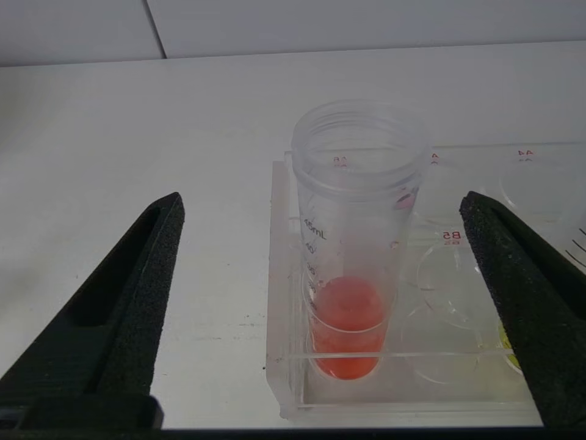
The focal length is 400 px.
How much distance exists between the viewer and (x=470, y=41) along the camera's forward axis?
0.305 m

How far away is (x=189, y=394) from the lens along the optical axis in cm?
18.6

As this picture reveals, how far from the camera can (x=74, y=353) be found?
0.223 feet

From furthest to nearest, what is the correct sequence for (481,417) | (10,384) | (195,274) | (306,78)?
1. (306,78)
2. (195,274)
3. (481,417)
4. (10,384)

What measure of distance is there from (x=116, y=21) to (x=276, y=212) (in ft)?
0.649

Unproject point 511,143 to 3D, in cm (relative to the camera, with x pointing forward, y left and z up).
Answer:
(25.2, -14.1, 4.9)

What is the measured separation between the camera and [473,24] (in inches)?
11.56

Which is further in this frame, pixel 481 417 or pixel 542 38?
pixel 542 38

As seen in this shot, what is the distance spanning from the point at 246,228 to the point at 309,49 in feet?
0.546

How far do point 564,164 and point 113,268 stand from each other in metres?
0.265

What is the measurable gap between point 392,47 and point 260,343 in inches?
9.79

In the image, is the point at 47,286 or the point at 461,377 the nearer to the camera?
the point at 461,377

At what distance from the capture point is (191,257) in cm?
22.6

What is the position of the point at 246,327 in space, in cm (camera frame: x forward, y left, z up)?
(20.2, 2.4, -5.5)

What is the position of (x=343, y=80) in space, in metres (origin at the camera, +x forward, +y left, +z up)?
(0.295, -0.039, 0.105)

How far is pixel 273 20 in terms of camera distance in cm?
29.2

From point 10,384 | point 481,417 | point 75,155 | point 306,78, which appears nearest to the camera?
point 10,384

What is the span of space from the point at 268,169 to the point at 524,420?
7.45 inches

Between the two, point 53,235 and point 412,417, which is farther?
point 53,235

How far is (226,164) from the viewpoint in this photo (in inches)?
10.29

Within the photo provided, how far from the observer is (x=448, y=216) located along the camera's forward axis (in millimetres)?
227

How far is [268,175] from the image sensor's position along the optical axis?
25.5cm

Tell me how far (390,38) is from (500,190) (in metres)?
0.150
